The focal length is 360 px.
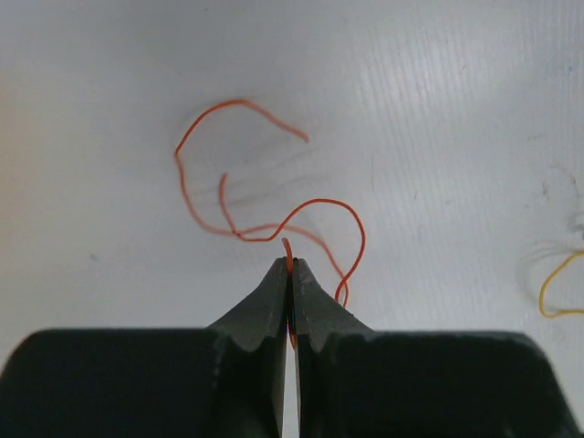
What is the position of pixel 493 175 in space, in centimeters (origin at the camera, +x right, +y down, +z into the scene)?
(11.9, -2.9, 21.2)

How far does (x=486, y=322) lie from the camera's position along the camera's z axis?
256 millimetres

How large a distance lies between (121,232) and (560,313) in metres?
0.310

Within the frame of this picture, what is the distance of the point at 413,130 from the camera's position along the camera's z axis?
0.203 m

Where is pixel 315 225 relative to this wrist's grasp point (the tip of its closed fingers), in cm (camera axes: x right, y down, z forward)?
(1.5, -1.6, 8.1)

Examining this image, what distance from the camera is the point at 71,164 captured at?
22.1cm

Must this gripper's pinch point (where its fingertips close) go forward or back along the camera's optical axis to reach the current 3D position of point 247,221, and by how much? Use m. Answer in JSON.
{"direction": "forward", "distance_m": 0.082}

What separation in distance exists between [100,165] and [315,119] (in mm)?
135

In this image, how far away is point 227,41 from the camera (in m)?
0.189

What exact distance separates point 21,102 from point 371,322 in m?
0.264

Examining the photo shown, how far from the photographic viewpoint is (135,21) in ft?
0.614

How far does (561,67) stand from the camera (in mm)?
187

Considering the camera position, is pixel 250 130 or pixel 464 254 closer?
pixel 250 130

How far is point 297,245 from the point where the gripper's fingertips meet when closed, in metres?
0.087

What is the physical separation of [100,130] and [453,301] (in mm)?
255

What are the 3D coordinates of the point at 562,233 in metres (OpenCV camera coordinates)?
(0.170, 0.005, 0.225)

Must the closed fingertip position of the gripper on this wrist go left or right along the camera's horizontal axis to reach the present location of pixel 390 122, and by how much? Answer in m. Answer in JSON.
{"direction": "right", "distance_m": 0.056}

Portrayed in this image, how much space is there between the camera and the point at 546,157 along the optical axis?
20.6cm

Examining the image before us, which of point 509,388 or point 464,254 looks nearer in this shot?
point 509,388

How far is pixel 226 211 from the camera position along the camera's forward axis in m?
0.229

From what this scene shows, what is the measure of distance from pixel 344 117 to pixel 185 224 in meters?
0.121

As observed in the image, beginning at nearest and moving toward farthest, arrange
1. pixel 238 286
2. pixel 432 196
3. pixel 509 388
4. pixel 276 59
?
pixel 509 388 < pixel 276 59 < pixel 432 196 < pixel 238 286

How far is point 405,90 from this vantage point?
0.195 metres

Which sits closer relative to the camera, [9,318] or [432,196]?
[432,196]

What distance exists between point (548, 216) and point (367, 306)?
5.06 inches

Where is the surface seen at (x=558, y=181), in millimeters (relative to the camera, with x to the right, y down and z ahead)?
(158, -26, 211)

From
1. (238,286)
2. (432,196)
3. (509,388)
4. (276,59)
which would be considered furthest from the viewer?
(238,286)
